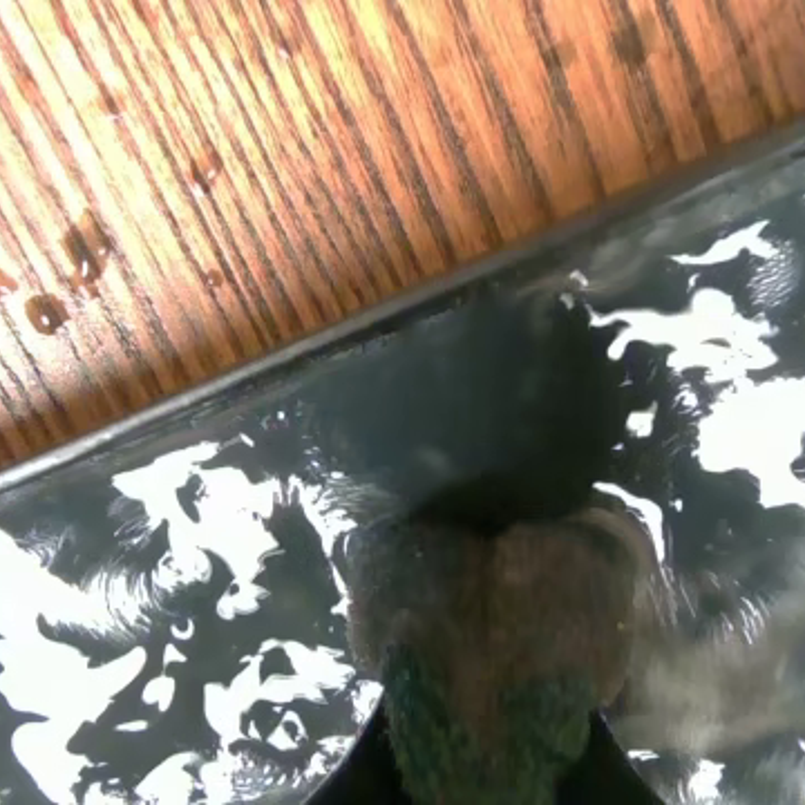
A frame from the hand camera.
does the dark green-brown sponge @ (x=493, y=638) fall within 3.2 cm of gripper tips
yes
